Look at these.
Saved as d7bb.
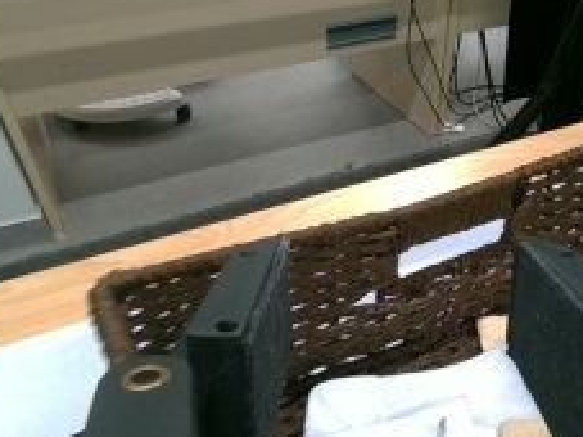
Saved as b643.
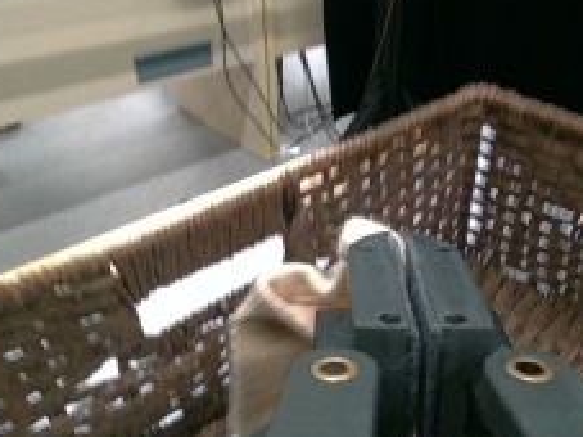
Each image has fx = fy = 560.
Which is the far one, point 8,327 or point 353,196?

point 353,196

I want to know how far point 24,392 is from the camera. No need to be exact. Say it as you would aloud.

twenty-two centimetres

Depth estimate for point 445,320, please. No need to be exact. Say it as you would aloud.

eight centimetres

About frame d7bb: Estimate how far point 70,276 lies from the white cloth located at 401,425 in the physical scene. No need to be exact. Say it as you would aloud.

thirty centimetres

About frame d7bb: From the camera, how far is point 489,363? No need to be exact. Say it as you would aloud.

thirty-two centimetres

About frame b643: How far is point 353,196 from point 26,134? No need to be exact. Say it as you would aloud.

one hundred ninety-eight centimetres

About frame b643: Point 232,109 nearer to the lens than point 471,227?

nope

